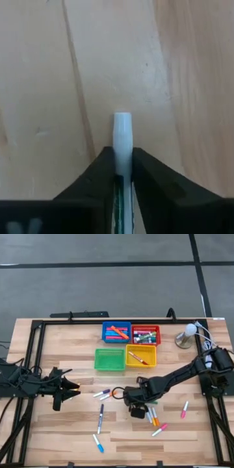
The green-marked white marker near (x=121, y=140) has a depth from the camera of 10 cm.
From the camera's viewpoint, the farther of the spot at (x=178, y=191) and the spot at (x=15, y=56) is the spot at (x=15, y=56).
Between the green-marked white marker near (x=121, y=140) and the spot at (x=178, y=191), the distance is 4 cm.
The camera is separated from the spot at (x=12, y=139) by 10 cm.
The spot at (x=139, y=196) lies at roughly 9 cm from the camera.
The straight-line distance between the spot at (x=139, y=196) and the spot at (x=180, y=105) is 5 cm.
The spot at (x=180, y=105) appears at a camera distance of 11 cm.
